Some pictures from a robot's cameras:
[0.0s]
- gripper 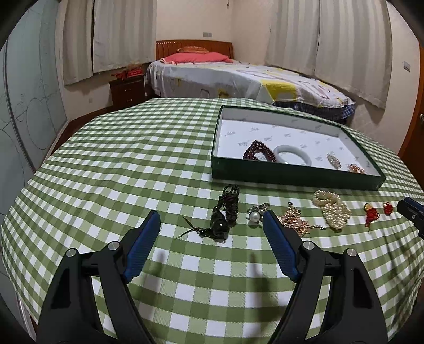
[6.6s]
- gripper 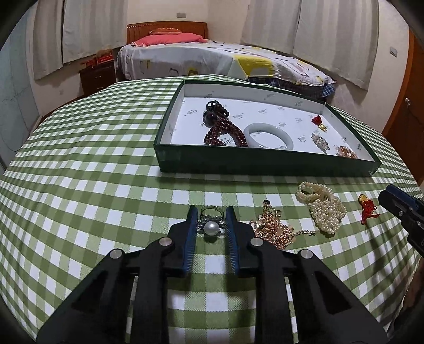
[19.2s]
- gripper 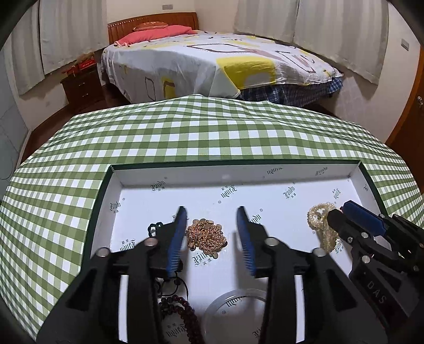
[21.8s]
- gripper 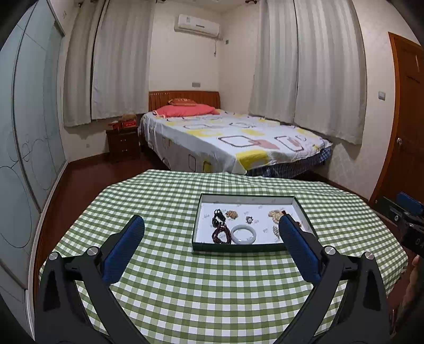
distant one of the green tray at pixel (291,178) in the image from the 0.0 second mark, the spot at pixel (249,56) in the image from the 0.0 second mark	The spot at pixel (249,56) in the image from the 0.0 second mark.
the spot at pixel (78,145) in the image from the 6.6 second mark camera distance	0.18m.
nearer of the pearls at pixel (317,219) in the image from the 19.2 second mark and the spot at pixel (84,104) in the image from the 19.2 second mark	The pearls at pixel (317,219) in the image from the 19.2 second mark.
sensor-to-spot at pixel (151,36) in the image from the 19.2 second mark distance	1.22m.
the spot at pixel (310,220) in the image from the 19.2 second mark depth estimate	0.15m.
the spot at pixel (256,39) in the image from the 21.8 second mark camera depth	1.90m.
